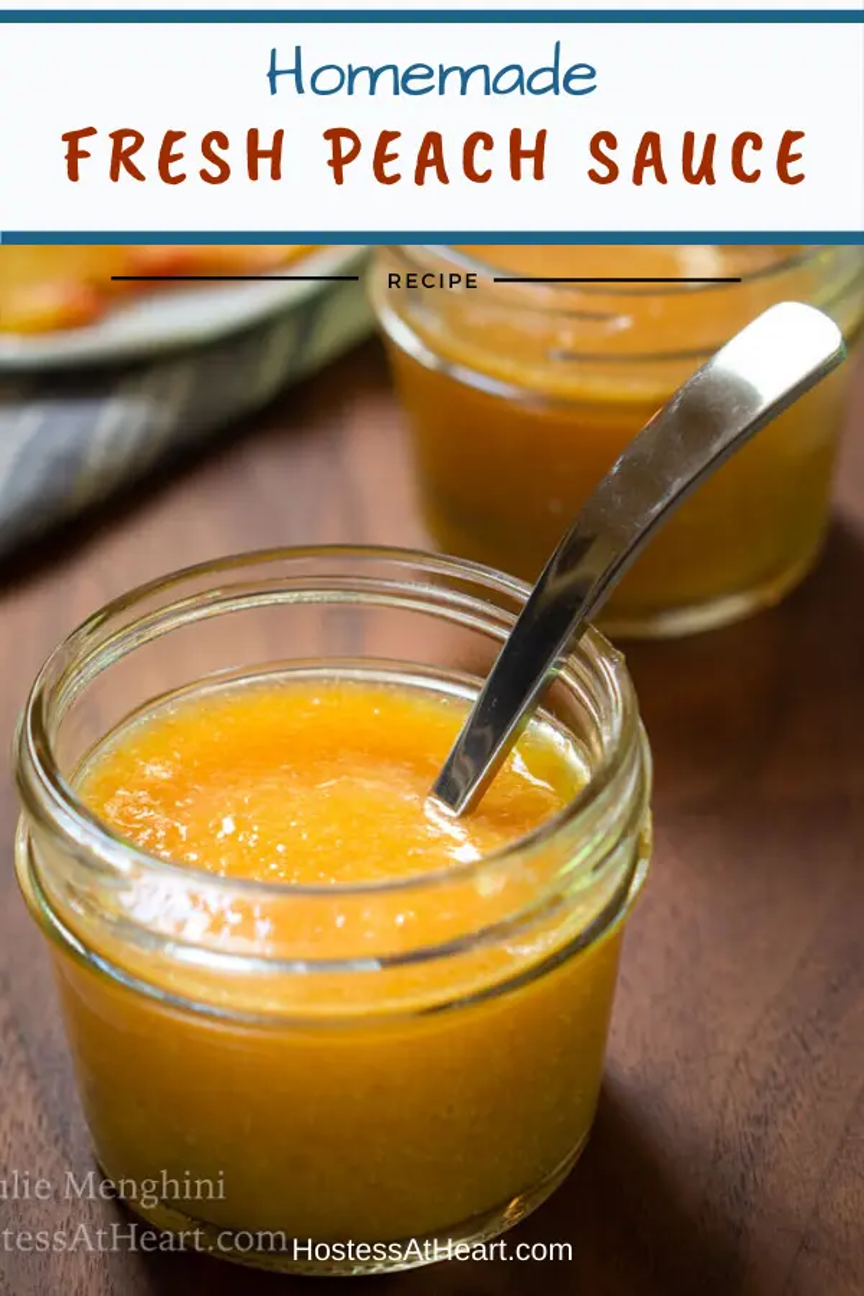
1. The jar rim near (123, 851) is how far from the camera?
approximately 0.291 m
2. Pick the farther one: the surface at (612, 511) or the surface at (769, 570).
the surface at (769, 570)
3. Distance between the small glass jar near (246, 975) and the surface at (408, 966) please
approximately 0.017 m
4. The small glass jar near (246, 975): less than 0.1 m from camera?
no
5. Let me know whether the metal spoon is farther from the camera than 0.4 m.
no
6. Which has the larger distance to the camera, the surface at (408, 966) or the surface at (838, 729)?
the surface at (838, 729)
